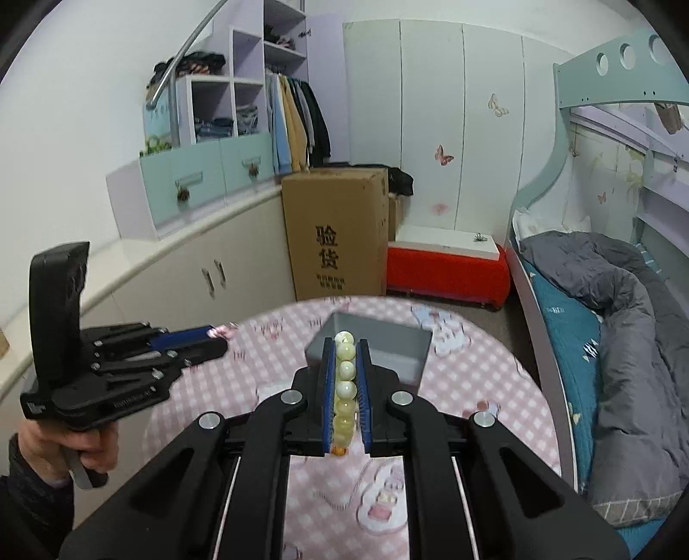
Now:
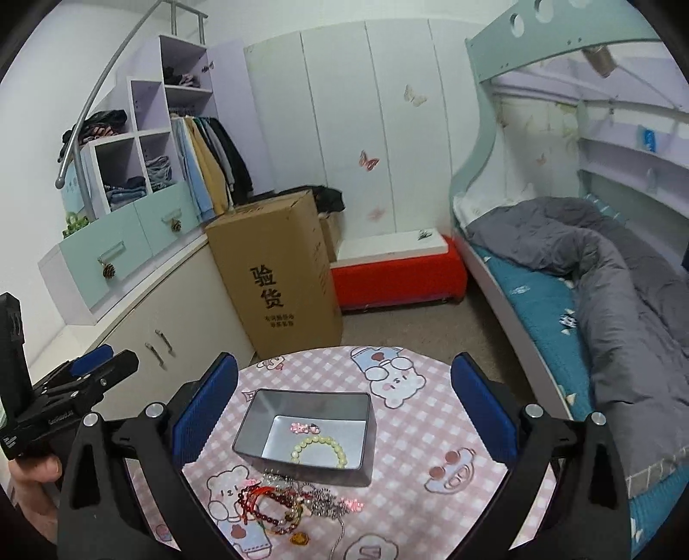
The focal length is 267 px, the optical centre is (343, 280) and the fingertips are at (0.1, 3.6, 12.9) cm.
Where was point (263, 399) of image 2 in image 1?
[335, 321]
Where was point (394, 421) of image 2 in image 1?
[440, 366]
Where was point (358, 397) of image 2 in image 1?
[421, 332]
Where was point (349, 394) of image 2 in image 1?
[412, 328]
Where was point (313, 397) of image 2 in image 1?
[381, 326]
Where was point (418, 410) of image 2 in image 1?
[461, 362]
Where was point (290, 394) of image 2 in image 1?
[361, 320]
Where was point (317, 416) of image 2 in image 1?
[378, 345]
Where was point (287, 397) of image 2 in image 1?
[358, 323]
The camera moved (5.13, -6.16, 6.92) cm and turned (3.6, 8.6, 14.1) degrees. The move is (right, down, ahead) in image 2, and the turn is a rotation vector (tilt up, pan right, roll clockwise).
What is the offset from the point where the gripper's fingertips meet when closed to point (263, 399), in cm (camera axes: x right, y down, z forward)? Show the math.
Same point in image 1: (335, 321)
Lens distortion: too large to triangulate
Depth by eye ~ 30.2 cm
Right of the camera ~ -10.1 cm
Down from the camera ~ 14.9 cm
Offset = (right, down, depth) - fingertips = (-10.1, 14.9, 30.2) - (0.1, 3.6, 12.9) = (-10.2, 11.3, 17.3) cm
Would closing now pinch that exact spot? no
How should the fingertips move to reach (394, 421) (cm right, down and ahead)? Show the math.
Same point in image 1: (440, 366)
Lens distortion: too large to triangulate
Depth by eye ~ 29.5 cm
Right of the camera ~ 6.3 cm
Down from the camera ~ 17.5 cm
Offset = (right, down, depth) - fingertips = (6.3, 17.5, 29.5) - (0.1, 3.6, 12.9) = (6.2, 13.9, 16.6) cm
Would closing now pinch that exact spot? no
